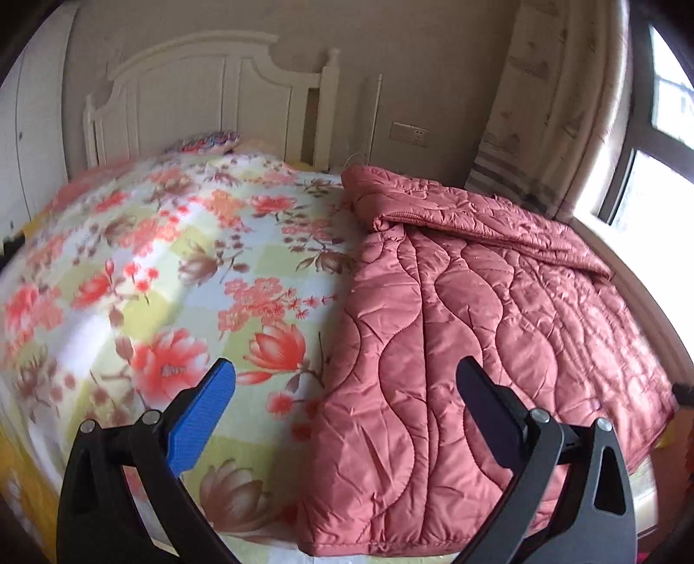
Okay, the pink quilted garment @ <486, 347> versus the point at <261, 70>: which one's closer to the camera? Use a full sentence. Depth-wise, of the pink quilted garment @ <486, 347> and the point at <261, 70>, the nearer is the pink quilted garment @ <486, 347>.
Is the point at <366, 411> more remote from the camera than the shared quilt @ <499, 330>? No
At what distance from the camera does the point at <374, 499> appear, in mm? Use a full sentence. From the viewpoint of this photo, the point at <374, 499> is 114 millimeters away.
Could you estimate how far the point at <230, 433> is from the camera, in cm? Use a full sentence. The distance from the camera to the point at <230, 433> is 15 centimeters.
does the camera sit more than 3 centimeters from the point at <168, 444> Yes
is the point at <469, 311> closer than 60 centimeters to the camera Yes
